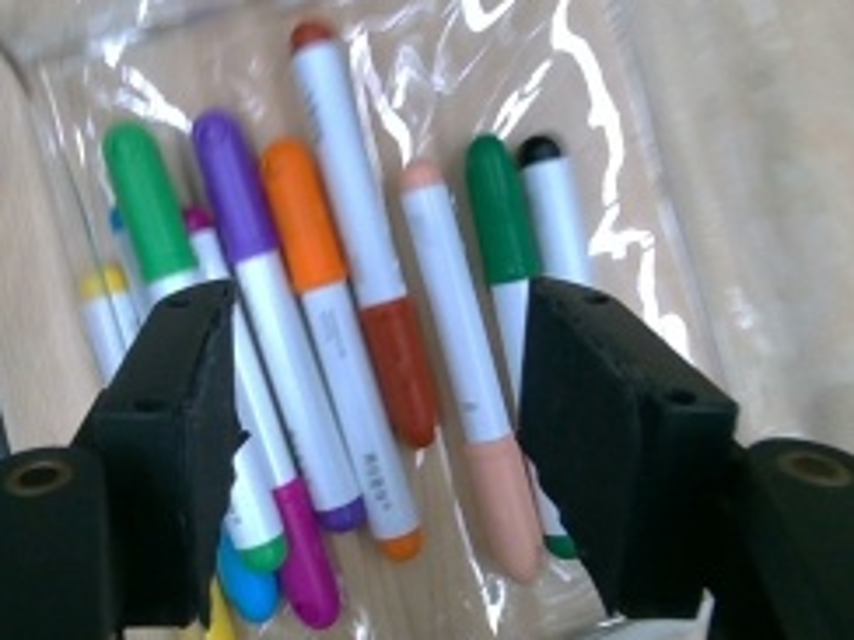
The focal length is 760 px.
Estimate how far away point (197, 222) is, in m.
0.23
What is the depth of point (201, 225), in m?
0.23
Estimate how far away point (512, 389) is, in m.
0.25
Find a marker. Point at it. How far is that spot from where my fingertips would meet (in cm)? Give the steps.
Where the fingertips would meet: at (377, 327), depth ≈ 11.2 cm
Marker: at (320, 71), depth ≈ 23.4 cm
Forward = object depth - fingertip depth = 23.4 - 11.2 = 12.2 cm
Right of the fingertips ≈ -0.8 cm
Down from the fingertips ≈ -7.1 cm
Total distance = √(forward² + right² + down²) = √(12.2² + (-0.8)² + (-7.1)²) = 14.1 cm
